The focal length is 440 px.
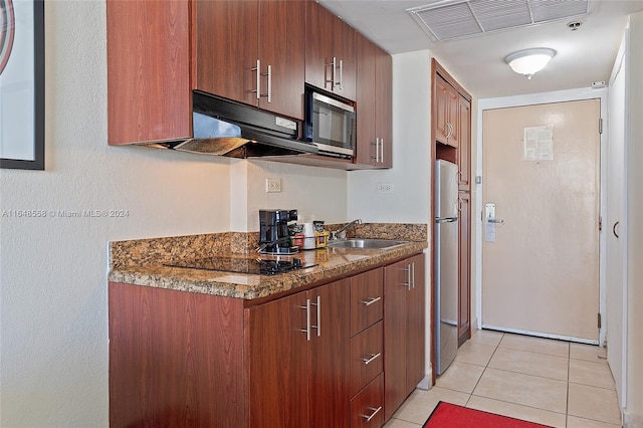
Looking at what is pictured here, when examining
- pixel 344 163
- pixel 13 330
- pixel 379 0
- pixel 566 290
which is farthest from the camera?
pixel 566 290

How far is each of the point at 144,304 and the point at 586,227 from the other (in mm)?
3647

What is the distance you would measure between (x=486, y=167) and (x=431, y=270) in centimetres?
170

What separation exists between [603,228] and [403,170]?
1926 millimetres

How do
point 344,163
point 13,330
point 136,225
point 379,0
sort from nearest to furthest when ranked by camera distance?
point 13,330 < point 136,225 < point 379,0 < point 344,163

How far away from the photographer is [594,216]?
374 cm

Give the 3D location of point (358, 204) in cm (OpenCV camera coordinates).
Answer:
(26, -7, 316)

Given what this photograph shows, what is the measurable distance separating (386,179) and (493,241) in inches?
66.4

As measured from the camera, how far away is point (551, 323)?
3896 millimetres

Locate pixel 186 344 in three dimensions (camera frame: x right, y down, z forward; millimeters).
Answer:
(-449, 432, 1462)

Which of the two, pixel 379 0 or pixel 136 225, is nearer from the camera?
pixel 136 225

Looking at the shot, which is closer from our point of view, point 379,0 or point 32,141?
point 32,141

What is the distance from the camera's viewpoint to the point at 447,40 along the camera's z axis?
268 centimetres

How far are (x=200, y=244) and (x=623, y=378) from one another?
235 centimetres

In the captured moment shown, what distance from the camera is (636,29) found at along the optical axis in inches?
89.0

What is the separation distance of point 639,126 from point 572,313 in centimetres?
213

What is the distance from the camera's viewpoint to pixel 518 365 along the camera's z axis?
3244 millimetres

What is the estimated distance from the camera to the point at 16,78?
1.40 metres

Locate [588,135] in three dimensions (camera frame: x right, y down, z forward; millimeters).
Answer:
(2265, -670, 3736)

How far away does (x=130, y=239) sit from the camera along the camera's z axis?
5.70 ft

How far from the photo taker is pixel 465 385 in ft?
9.44

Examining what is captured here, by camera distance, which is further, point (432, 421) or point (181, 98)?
point (432, 421)

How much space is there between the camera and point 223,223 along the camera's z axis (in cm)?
218
